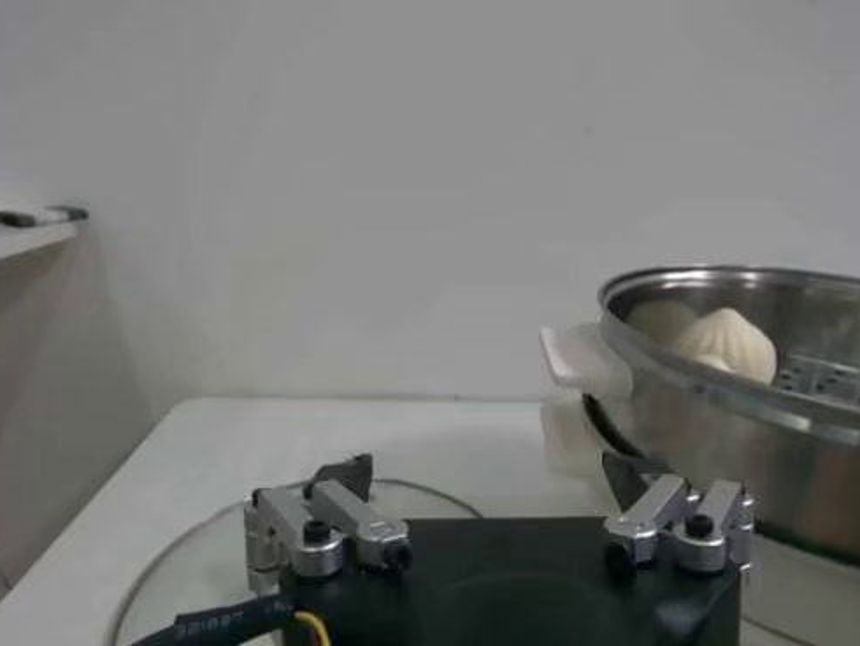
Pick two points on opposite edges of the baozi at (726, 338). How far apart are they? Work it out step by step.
Actual size ≈ 6.7 cm
Edges: (689, 326), (777, 356)
Size in pixels = √((777 - 689)² + (356 - 326)²) = 93 px
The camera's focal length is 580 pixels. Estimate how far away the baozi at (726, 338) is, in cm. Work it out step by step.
Distance = focal length × actual size / size in pixels = 580 × 6.7 / 93 = 41.8 cm
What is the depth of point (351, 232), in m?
0.66
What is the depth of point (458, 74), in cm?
60.7
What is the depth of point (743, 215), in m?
0.67
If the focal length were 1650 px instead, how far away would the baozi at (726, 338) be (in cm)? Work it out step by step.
Distance = focal length × actual size / size in pixels = 1650 × 6.7 / 93 = 118.9 cm
